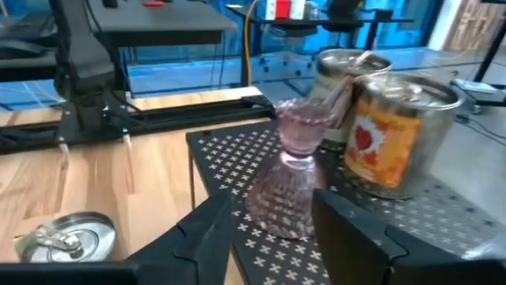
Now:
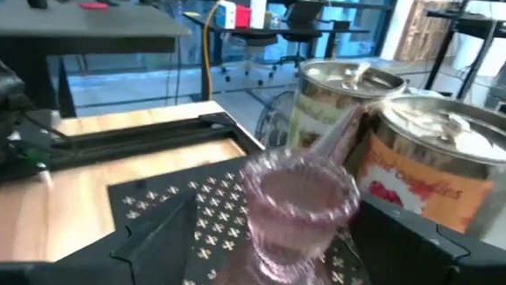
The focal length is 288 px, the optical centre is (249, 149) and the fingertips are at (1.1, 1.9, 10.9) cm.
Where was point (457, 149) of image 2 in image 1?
[408, 103]
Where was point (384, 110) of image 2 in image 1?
[368, 81]
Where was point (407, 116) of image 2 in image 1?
[382, 86]
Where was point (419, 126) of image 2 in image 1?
[388, 91]
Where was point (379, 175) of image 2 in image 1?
[360, 121]
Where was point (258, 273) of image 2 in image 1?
[284, 166]
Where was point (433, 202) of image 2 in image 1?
[389, 134]
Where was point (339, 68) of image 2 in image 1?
[348, 55]
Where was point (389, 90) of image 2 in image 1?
[379, 70]
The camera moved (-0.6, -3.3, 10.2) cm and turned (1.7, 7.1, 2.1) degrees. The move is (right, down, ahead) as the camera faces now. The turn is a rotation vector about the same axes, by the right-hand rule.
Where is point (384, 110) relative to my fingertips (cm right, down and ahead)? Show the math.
Match in image 1: (368, 81)
Lens distortion: small
With the camera's turn undone = (368, 81) rotated by (-1.7, -7.1, -2.1) degrees = (325, 89)
Disparity in x = 325 - 384 = -59 px
Pixels from centre = 325 - 249 = 76 px
Depth = (focal length * move right - pixels from centre * move ahead) / disparity = (288 * (-0.6) - 76 * 10.2) / (-59) = (-172.8 - 775.2) / (-59) = -948 / (-59) = 16.1 cm
Right of the camera = (x - centre x) * depth / focal length = (384 - 249) * 16.1 / 288 = 7.5 cm
Down from the camera = (y - centre y) * depth / focal length = (110 - 149) * 16.1 / 288 = -2.2 cm
From the fingertips = (right, down, depth) - fingertips = (7.5, -2.2, 16.1) - (1.1, 1.9, 10.9) = (6.4, -4.1, 5.2) cm
Would closing now pinch that exact spot? no
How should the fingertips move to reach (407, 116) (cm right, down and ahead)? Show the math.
Match in image 1: (382, 86)
Lens distortion: small
With the camera's turn undone = (382, 86) rotated by (-1.7, -7.1, -2.1) degrees = (338, 94)
Disparity in x = 338 - 407 = -69 px
Pixels from centre = 338 - 249 = 89 px
Depth = (focal length * move right - pixels from centre * move ahead) / disparity = (288 * (-0.6) - 89 * 10.2) / (-69) = (-172.8 - 907.8) / (-69) = -1080.6 / (-69) = 15.7 cm
Right of the camera = (x - centre x) * depth / focal length = (407 - 249) * 15.7 / 288 = 8.6 cm
Down from the camera = (y - centre y) * depth / focal length = (116 - 149) * 15.7 / 288 = -1.8 cm
From the fingertips = (right, down, depth) - fingertips = (8.6, -1.8, 15.7) - (1.1, 1.9, 10.9) = (7.5, -3.7, 4.8) cm
Would closing now pinch that exact spot? no
